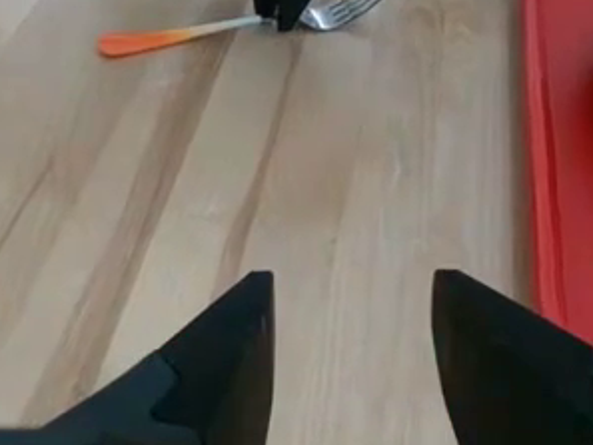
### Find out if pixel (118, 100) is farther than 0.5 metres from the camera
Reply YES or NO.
NO.

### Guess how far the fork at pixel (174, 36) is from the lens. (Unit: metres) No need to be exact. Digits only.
0.42

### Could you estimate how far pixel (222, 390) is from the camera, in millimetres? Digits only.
66

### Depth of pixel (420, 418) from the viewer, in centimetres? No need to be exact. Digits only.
28

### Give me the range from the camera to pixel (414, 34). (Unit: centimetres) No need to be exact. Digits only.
44

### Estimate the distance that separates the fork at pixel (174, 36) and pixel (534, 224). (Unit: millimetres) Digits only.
252

